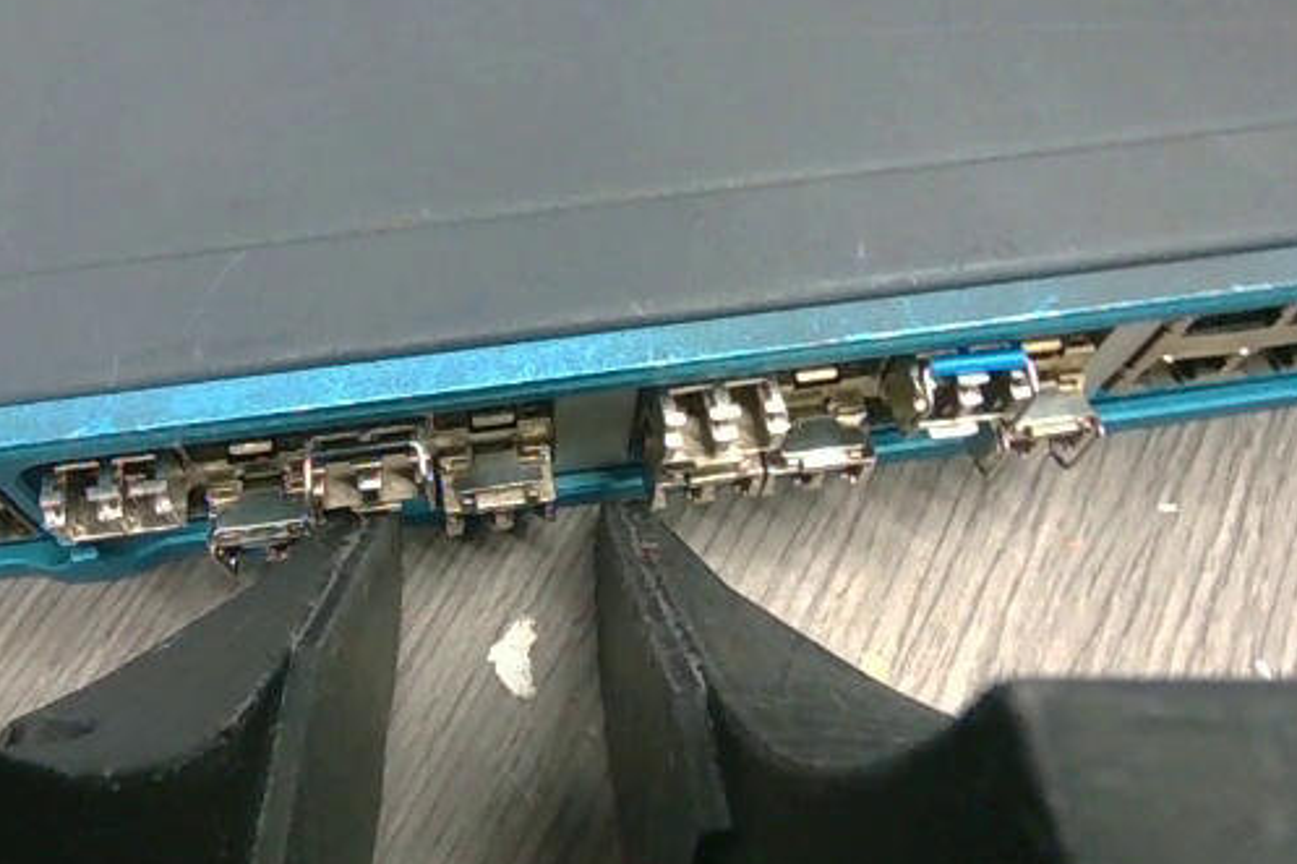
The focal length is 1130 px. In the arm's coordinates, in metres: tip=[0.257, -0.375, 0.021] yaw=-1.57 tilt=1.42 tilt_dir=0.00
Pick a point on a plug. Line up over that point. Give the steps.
Plug: at (494, 481)
Going straight down, the gripper lands at: (497, 518)
Error right in the picture: about 0.001 m
Error up in the picture: about -0.004 m
Picture right, in the arm's axes = (cos(yaw), sin(yaw)) = (cos(-1.57), sin(-1.57)) = (0.001, -1.000)
Picture up, in the arm's axes = (-sin(yaw), cos(yaw)) = (1.000, 0.001)
Move = error right * picture right + error up * picture up = 0.001 * (0.001, -1.000) + (-0.004) * (1.000, 0.001) = (-0.004, -0.001) m
Goal = tip + move = (0.257, -0.375) + (-0.004, -0.001) = (0.253, -0.376) m
Distance to move = sqrt((-0.004)^2 + (-0.001)^2) = 0.004 m
Lined up to begin with (within 0.02 m)? 0.004 < 0.02, so yes
